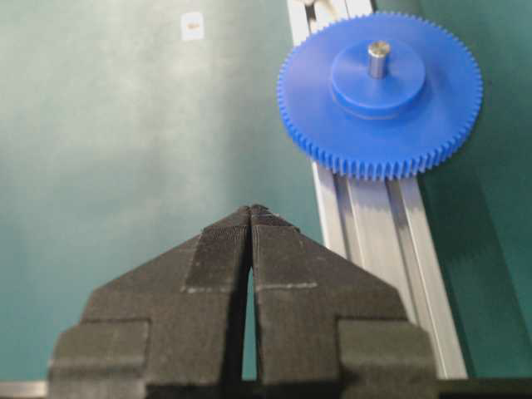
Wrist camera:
Query: I'm curious how wide the large gear seen at column 392, row 126 is. Measure in metres.
Result: Close to 0.115m.
